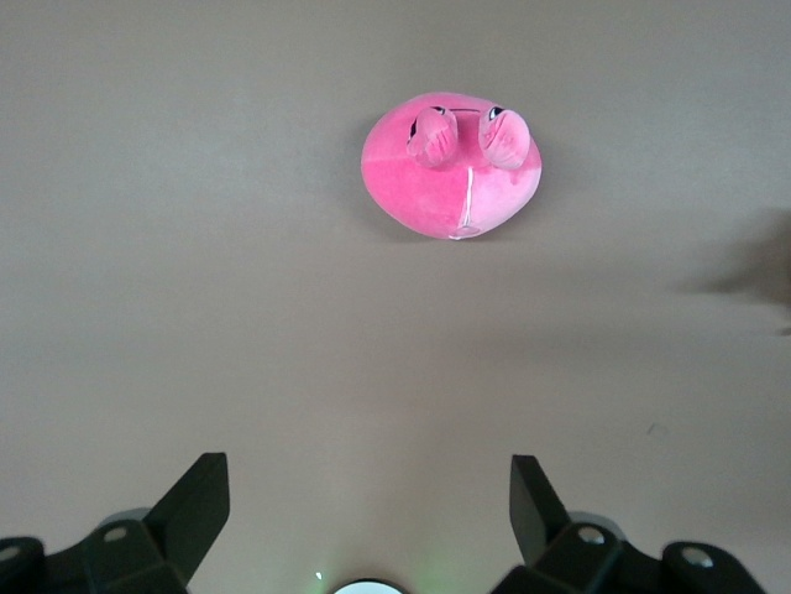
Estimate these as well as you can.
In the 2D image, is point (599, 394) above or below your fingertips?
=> above
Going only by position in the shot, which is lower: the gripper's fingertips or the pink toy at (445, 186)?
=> the gripper's fingertips
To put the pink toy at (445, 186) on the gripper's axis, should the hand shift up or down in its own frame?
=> up
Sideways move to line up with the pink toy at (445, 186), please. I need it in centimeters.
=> 5.4 centimeters right
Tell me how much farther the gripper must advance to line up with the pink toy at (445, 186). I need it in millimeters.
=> 312 millimeters
